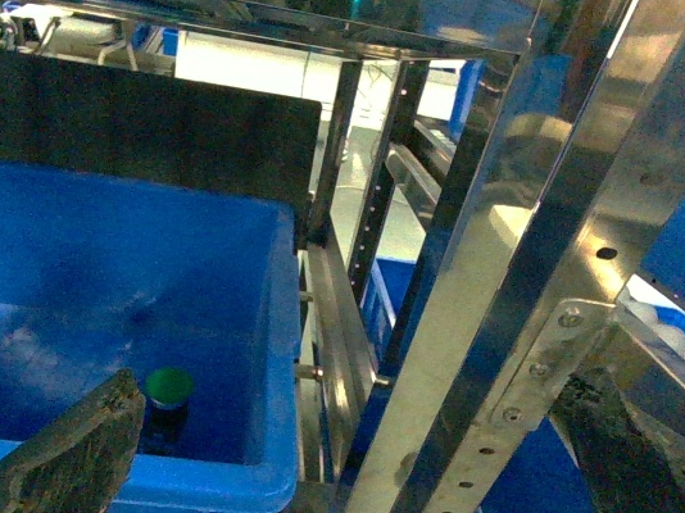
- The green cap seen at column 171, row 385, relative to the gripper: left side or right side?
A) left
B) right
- A
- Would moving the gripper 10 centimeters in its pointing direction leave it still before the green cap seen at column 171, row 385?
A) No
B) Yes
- B
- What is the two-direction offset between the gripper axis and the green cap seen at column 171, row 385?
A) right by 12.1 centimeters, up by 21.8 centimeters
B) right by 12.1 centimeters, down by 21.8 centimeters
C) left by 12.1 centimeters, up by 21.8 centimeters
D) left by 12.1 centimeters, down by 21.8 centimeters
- D
